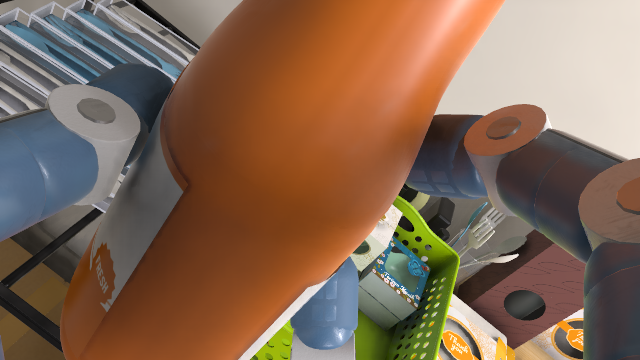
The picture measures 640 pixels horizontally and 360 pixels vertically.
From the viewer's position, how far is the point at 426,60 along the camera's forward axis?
0.088 metres

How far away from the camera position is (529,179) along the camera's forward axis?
0.302 feet

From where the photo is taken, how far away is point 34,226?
49.54 inches

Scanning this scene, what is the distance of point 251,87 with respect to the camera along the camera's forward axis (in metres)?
0.087

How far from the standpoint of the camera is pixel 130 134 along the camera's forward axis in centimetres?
9.8

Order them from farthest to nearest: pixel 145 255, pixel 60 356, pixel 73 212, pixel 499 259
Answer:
pixel 73 212
pixel 60 356
pixel 499 259
pixel 145 255

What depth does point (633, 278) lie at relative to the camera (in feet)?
0.214

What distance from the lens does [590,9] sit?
688 millimetres

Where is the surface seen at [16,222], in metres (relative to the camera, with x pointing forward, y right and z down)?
(0.080, -0.045, 0.006)

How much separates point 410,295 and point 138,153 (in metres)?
0.618

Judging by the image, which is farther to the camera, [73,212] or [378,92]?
[73,212]

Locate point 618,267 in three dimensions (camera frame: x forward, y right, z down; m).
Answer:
(0.069, 0.038, 0.011)

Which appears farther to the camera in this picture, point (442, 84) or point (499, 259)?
point (499, 259)

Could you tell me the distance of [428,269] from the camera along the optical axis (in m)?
0.745

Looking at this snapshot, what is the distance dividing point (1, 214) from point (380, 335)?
2.187ft

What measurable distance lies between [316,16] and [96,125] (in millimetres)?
43

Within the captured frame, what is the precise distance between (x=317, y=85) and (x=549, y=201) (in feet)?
0.136

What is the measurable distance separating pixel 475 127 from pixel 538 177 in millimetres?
23

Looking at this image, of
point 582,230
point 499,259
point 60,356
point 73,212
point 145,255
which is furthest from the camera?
point 73,212

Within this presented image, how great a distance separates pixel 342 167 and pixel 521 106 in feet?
0.140

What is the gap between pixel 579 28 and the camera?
0.703 m

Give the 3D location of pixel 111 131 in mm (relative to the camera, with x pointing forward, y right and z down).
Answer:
(95, -37, -9)

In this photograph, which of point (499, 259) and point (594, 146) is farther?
point (499, 259)
